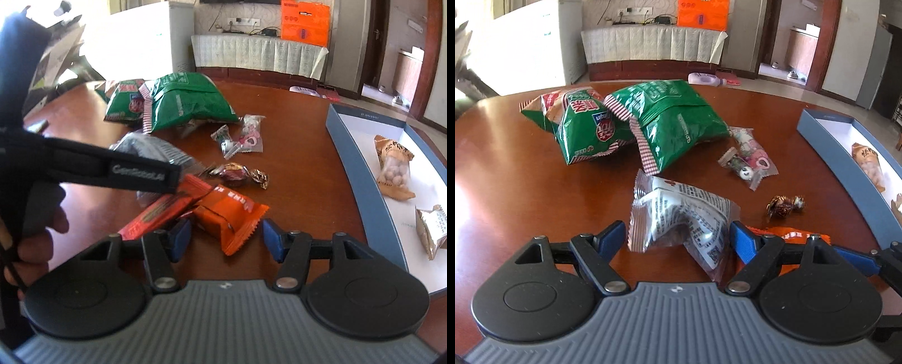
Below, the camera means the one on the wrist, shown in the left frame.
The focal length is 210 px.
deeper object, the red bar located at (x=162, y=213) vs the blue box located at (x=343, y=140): blue box
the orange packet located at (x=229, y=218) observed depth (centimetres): 12.9
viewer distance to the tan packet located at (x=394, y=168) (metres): 0.184
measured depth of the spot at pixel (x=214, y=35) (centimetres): 155.9
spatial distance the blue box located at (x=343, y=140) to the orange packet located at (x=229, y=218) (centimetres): 19.1
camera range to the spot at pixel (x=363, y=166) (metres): 0.173
